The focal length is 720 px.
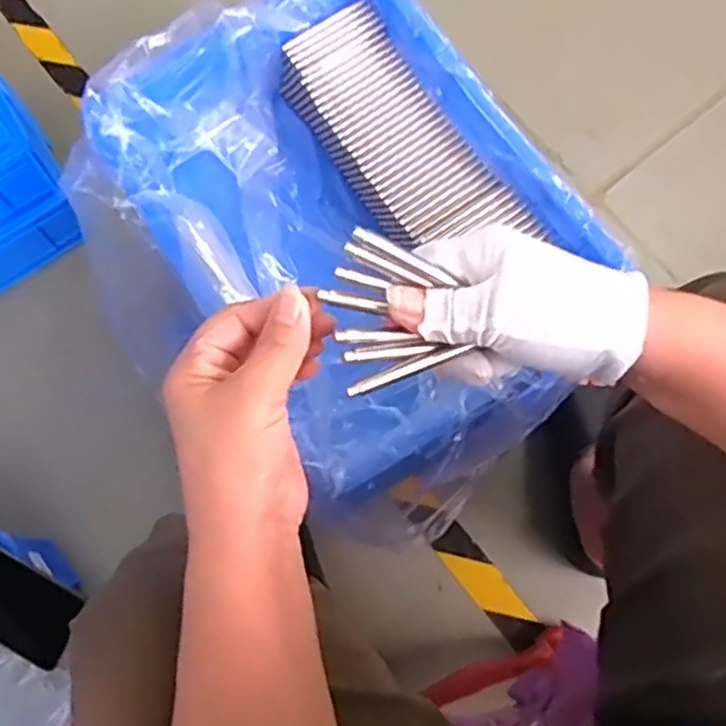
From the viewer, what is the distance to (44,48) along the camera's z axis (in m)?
0.98

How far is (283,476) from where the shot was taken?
1.064 ft

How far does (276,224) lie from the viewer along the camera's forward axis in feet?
2.25

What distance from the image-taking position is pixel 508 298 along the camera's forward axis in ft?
1.08

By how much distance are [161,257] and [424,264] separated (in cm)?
30.7

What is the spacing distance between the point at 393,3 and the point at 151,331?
0.37 metres

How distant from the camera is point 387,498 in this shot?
83.0 cm

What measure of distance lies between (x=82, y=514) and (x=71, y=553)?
2.04 inches

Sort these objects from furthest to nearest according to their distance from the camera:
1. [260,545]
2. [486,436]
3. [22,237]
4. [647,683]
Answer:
[22,237] → [486,436] → [647,683] → [260,545]

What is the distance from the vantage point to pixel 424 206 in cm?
64.3

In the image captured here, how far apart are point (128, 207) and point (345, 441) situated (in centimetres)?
26.8

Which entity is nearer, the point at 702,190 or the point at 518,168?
the point at 518,168

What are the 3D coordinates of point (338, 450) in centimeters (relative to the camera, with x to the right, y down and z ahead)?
(-2.1, 7.6, 61.4)

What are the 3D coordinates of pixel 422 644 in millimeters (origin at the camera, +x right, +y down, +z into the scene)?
(64, 310, 789)

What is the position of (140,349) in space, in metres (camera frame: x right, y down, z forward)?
(-0.217, -0.013, 0.684)

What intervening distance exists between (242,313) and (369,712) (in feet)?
0.76

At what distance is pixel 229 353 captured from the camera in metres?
0.34

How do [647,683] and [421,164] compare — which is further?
[421,164]

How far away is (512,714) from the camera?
0.58 m

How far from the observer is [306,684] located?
1.080 feet

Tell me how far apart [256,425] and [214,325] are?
6.2 cm

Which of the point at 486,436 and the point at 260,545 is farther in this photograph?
the point at 486,436

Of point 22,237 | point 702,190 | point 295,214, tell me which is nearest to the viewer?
point 295,214
